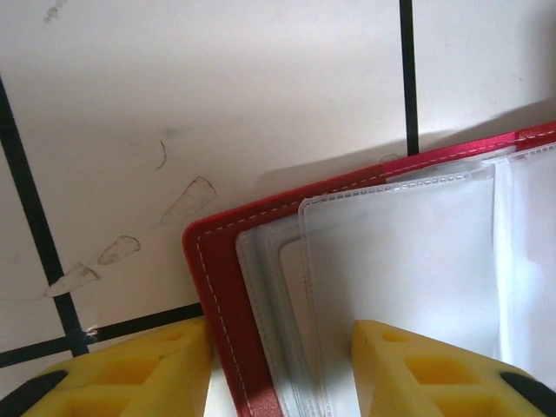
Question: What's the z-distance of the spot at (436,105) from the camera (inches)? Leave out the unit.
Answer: 3.9

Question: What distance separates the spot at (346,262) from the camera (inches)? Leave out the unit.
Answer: 3.6

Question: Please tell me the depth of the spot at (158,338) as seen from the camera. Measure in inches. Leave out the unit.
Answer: 3.1

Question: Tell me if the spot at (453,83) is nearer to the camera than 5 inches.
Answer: Yes.

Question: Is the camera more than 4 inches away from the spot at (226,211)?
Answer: No.

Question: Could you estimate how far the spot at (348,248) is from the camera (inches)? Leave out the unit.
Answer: 3.6

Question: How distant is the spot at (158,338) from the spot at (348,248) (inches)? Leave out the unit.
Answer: 2.0

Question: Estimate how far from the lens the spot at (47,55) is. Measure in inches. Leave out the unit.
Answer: 2.9

